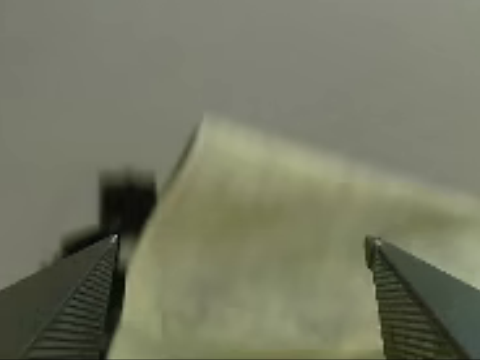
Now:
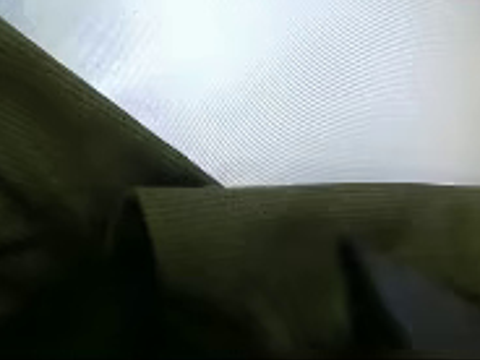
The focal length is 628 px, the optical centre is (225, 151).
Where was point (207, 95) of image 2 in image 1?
out of view
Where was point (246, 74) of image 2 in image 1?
out of view
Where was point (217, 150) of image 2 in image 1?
out of view
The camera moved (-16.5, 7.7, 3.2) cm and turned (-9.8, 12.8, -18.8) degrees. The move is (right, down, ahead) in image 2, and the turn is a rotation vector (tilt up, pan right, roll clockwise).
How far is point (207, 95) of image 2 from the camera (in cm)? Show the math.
In image 1: out of view, so can't triangulate
Depth by eye ≈ 18.6 cm
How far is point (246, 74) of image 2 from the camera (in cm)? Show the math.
In image 1: out of view, so can't triangulate
Depth by eye ≈ 18.9 cm
